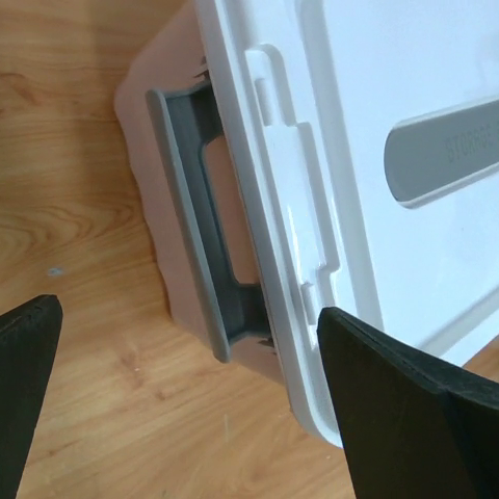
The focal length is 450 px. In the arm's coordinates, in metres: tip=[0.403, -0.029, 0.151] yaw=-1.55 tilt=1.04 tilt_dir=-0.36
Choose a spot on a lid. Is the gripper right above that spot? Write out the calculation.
Lid: at (396, 103)
Spot straight below the gripper: (64, 294)
Offset right in the picture ≈ 0.089 m
Offset up in the picture ≈ 0.084 m
Picture right, in the arm's axes = (cos(yaw), sin(yaw)) = (cos(-1.55), sin(-1.55)) = (0.021, -1.000)
Picture up, in the arm's axes = (-sin(yaw), cos(yaw)) = (1.000, 0.021)
Move = offset right × picture right + offset up × picture up = 0.089 × (0.021, -1.000) + 0.084 × (1.000, 0.021) = (0.086, -0.087) m
Target = tip + move = (0.403, -0.029) + (0.086, -0.087) = (0.489, -0.116) m
Length of the move = √(0.086² + (-0.087)²) = 0.122 m
Lined up (within 0.02 m)? 0.122 ≥ 0.02, so no
